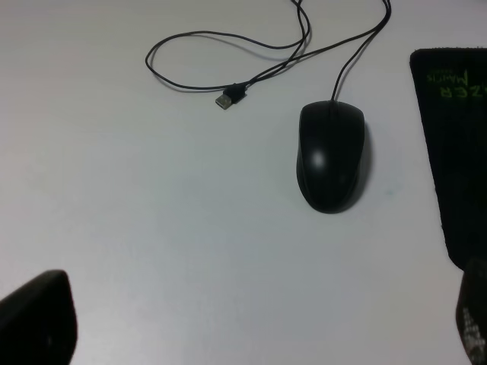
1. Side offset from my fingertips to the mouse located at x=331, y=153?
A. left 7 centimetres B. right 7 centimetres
B
